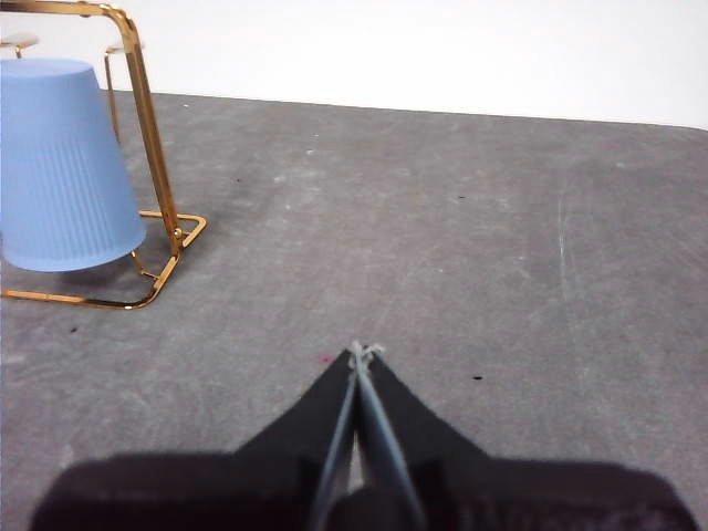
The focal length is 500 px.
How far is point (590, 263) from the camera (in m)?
0.394
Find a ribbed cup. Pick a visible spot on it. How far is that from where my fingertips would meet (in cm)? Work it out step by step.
Where the fingertips would meet: pixel (362, 360), depth ≈ 13.4 cm
Ribbed cup: pixel (70, 207), depth ≈ 28.0 cm
Forward = object depth − fingertip depth = 28.0 − 13.4 = 14.6 cm
Right of the fingertips ≈ -16.3 cm
Down from the fingertips ≈ -5.8 cm
Total distance = √(forward² + right² + down²) = √(14.6² + (-16.3)² + (-5.8)²) = 22.6 cm
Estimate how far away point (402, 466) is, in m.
0.077
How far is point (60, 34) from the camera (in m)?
0.715
